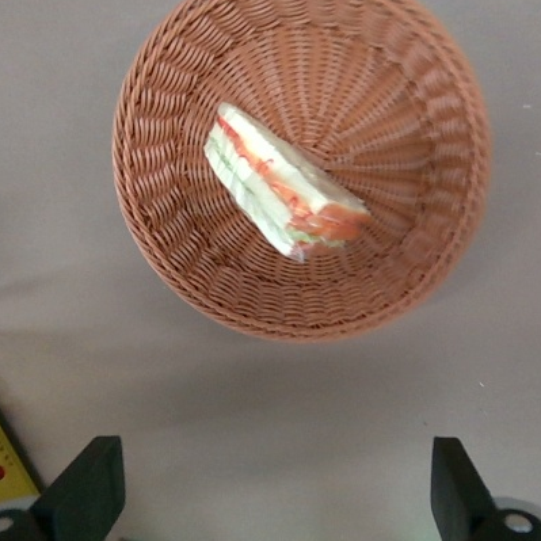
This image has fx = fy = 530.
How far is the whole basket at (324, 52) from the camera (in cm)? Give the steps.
Real size ≈ 28.9 cm
Edge pixels: (113, 150), (488, 150)
Size in the image = 488 - 113 = 375 px
Distance from the camera = focal length × real size / size in the image = 530 × 28.9 / 375 = 40.8 cm
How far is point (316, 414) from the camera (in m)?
0.558
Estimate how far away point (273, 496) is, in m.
0.597
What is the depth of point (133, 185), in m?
0.415
